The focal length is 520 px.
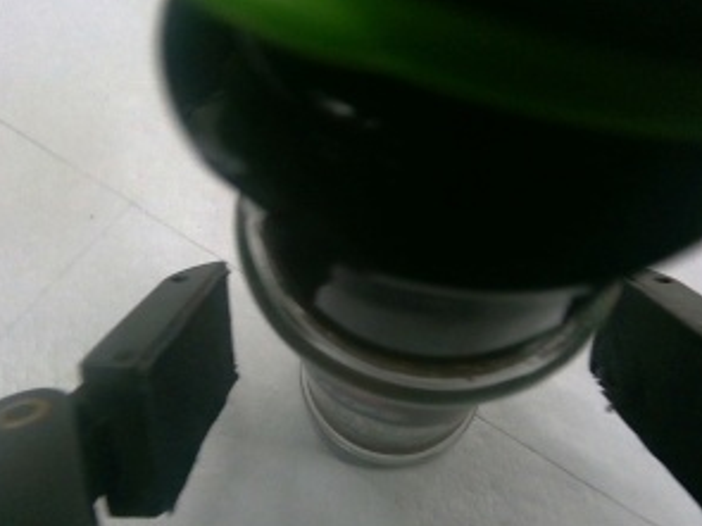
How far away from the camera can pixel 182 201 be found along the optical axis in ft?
0.497

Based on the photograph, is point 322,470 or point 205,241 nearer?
point 322,470

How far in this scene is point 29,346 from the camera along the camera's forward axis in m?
0.132

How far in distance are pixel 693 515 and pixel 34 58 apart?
0.233 meters

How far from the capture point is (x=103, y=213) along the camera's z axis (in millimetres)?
150

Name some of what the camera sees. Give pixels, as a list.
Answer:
- small glass bottle [386,384]

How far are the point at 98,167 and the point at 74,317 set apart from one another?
48 mm

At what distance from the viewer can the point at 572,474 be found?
11.8 centimetres

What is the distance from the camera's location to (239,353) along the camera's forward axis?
0.131 m

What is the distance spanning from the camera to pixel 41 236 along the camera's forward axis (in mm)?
146

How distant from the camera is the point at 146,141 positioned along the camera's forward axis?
0.530ft

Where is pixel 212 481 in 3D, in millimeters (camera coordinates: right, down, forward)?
(-31, 49, 117)

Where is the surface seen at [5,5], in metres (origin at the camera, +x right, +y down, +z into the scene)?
(-0.125, -0.093, 0.190)

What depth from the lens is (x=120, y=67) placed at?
17.6 cm

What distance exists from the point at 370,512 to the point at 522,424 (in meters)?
0.041

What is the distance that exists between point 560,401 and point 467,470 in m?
0.029

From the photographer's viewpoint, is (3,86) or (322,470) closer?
(322,470)
